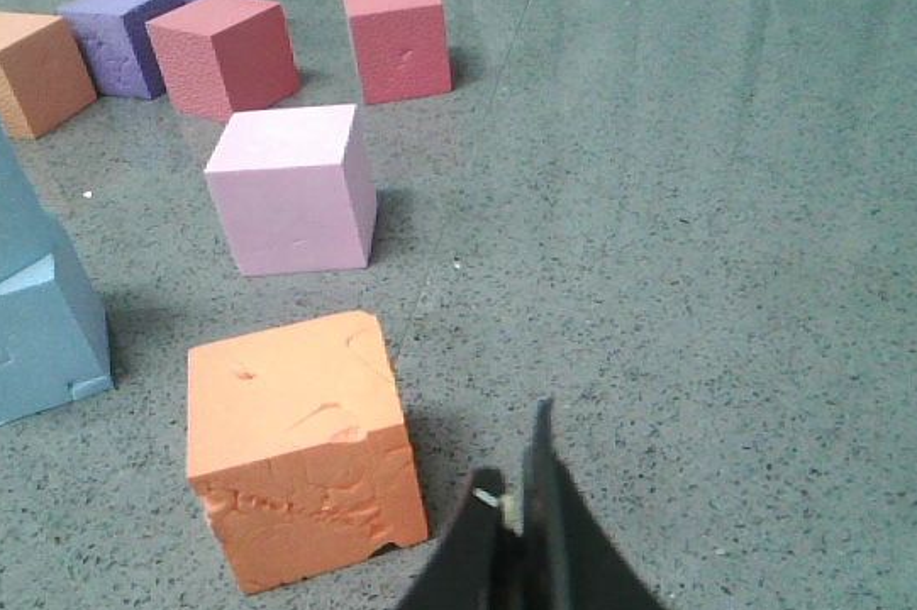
The real-world width of the block at 300,468 is close to 6 cm.
The camera is separated from the orange cube at 26,65 by 54 cm.
